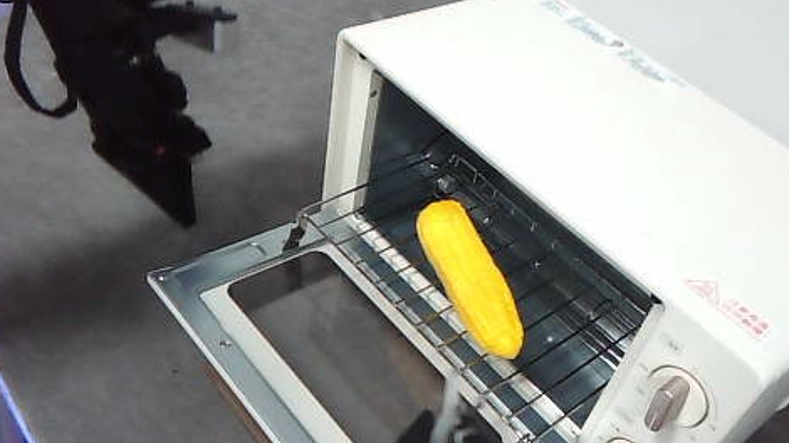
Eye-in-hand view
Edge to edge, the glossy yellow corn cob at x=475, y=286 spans 4 centimetres.
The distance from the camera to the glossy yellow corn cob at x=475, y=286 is 51 centimetres.
